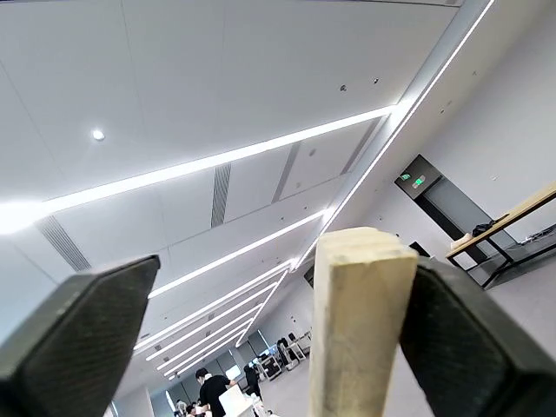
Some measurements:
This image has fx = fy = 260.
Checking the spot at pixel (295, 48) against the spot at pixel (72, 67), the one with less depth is the spot at pixel (72, 67).
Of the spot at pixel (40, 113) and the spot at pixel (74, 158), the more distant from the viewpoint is the spot at pixel (74, 158).
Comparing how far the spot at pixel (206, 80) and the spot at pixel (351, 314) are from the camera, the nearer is the spot at pixel (351, 314).
